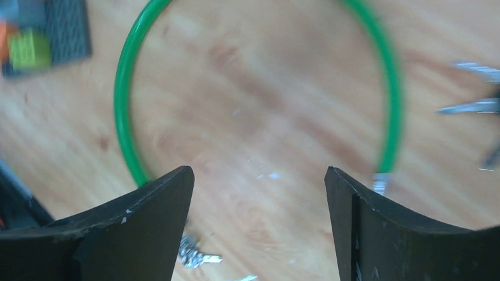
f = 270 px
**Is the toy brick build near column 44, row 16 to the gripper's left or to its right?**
left

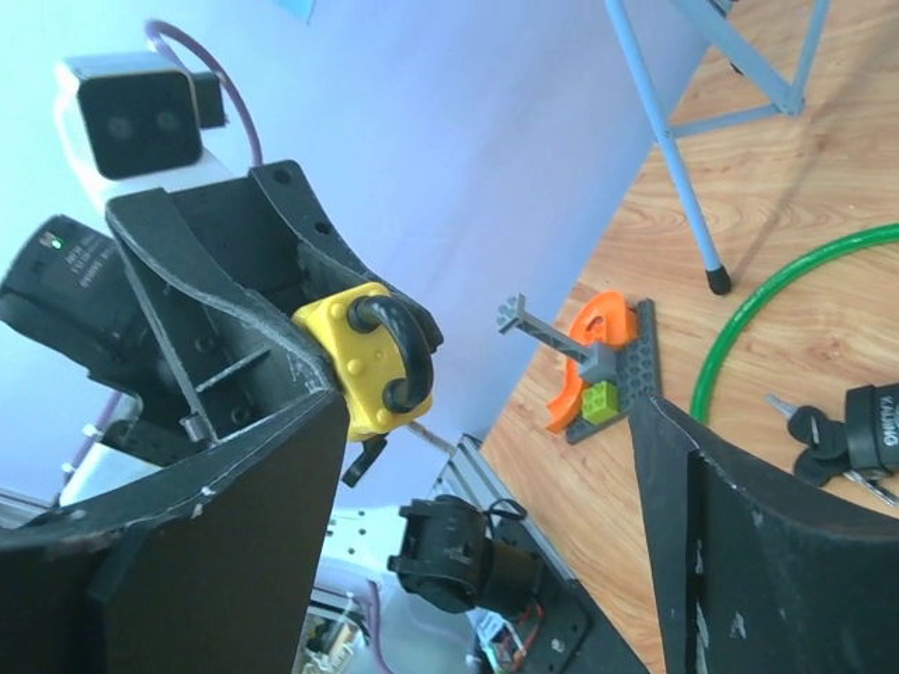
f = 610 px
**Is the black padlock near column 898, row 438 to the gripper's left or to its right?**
right

